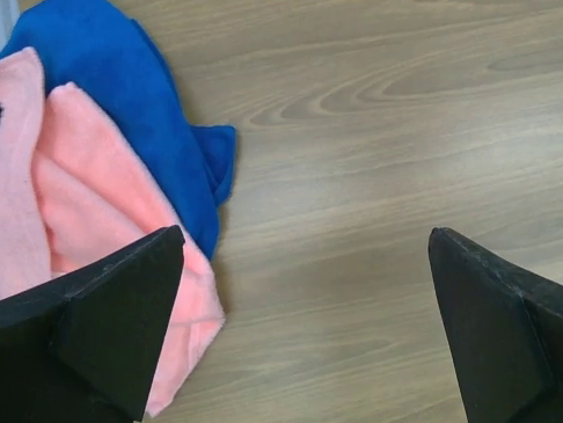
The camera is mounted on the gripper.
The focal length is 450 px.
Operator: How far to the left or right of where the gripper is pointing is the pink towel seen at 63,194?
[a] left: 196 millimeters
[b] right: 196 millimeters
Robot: [a]
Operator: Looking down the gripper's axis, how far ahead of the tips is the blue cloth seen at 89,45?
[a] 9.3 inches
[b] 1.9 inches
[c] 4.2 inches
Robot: [a]
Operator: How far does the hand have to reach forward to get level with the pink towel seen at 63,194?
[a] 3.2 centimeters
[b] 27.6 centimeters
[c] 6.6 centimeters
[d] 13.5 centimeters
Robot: [d]
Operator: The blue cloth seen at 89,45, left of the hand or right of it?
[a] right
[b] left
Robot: [b]
